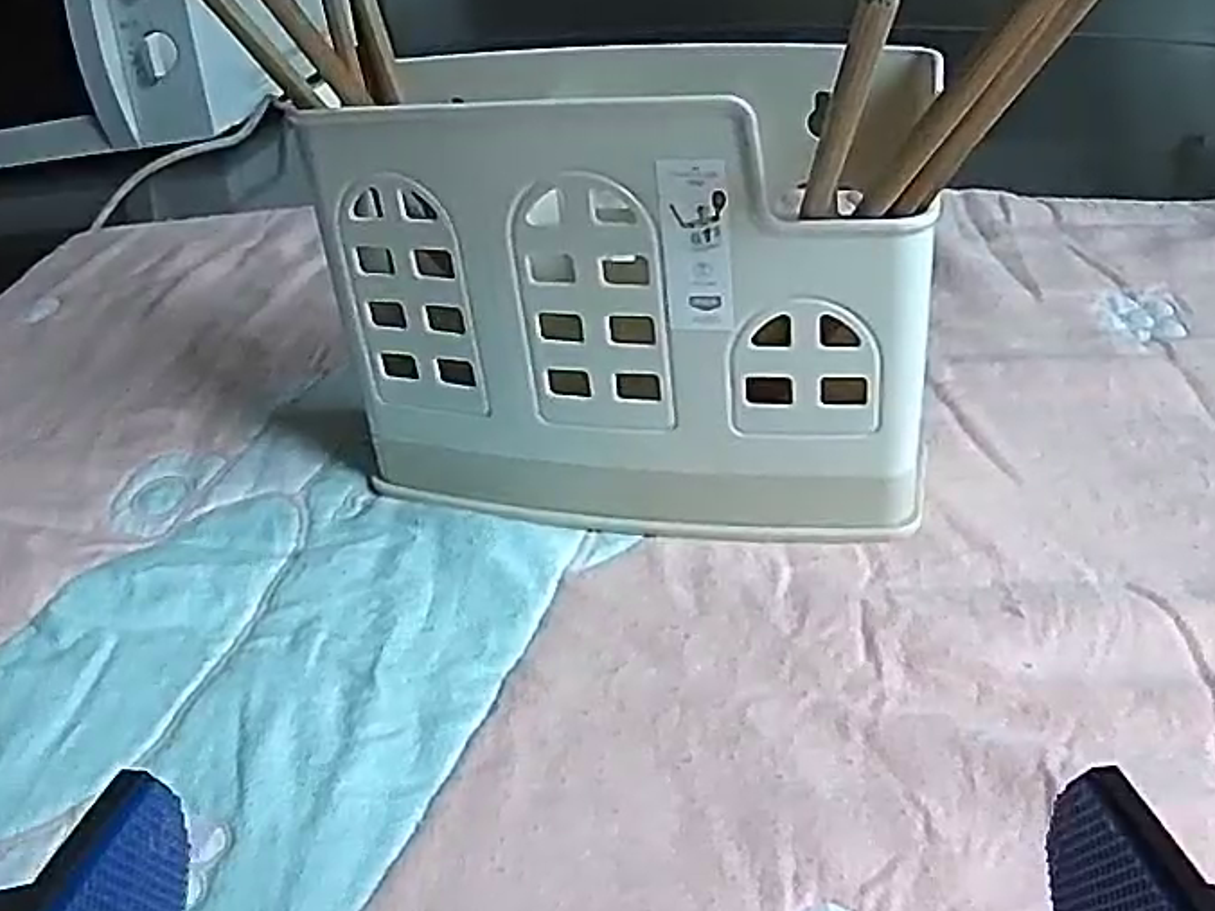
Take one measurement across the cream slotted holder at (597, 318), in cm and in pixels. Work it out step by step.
Actual size ≈ 15.6 cm
Opposite edges: (615, 49), (615, 527)
Size in pixels = 527 − 49 = 478 px
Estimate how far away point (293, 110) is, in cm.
31.8
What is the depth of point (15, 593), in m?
0.36
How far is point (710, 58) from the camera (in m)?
0.33
